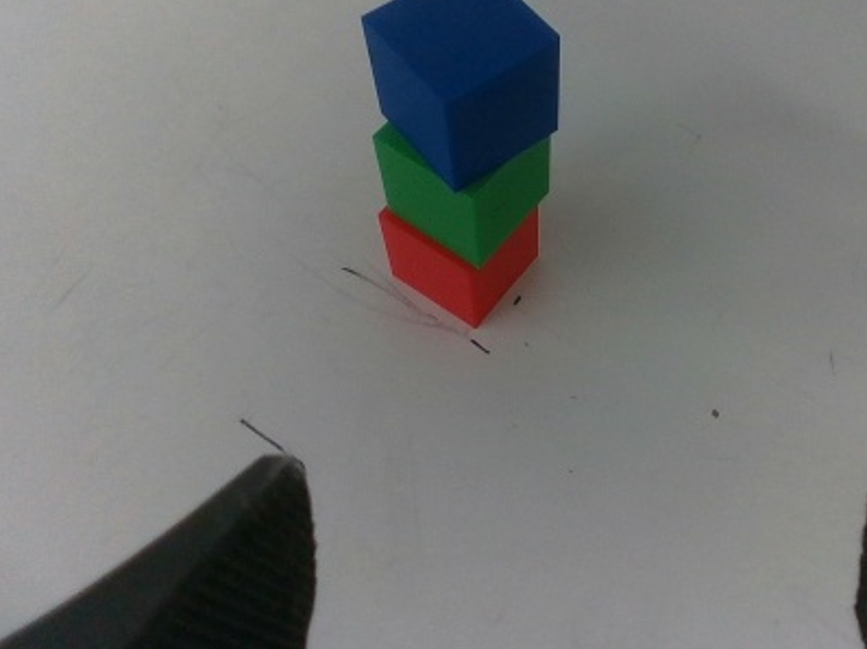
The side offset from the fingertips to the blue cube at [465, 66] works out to three centimetres left.
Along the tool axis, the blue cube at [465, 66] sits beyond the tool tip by twenty-three centimetres.
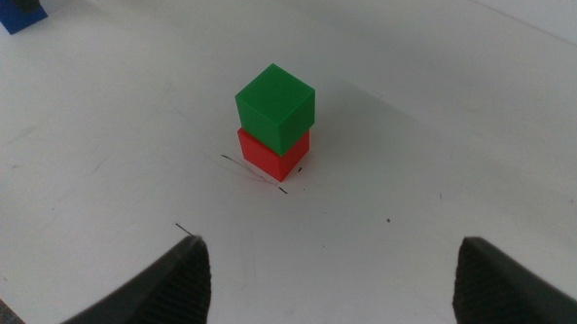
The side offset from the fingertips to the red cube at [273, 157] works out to four centimetres left.
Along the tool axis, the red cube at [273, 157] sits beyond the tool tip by twenty-eight centimetres.
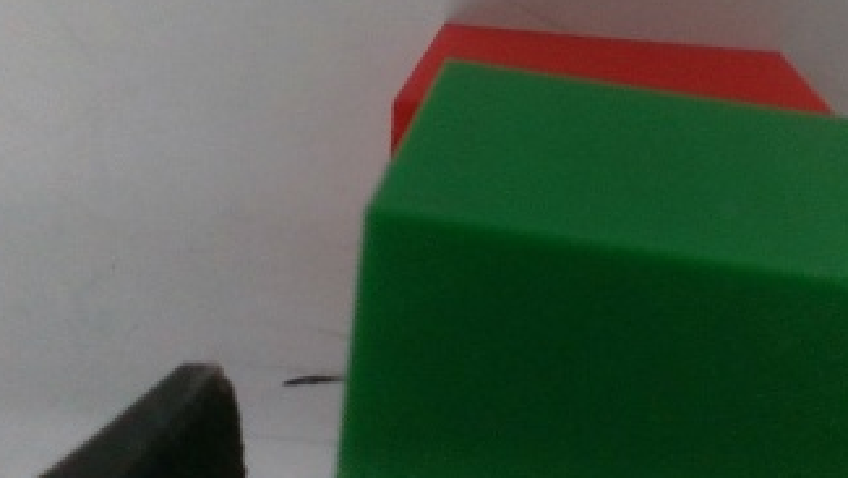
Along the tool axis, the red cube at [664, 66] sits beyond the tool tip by five centimetres.
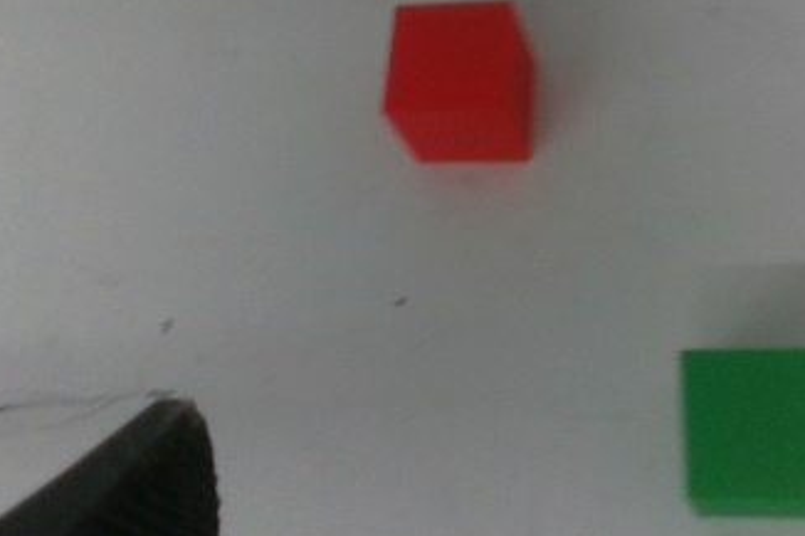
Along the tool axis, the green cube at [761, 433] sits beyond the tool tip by twenty centimetres.
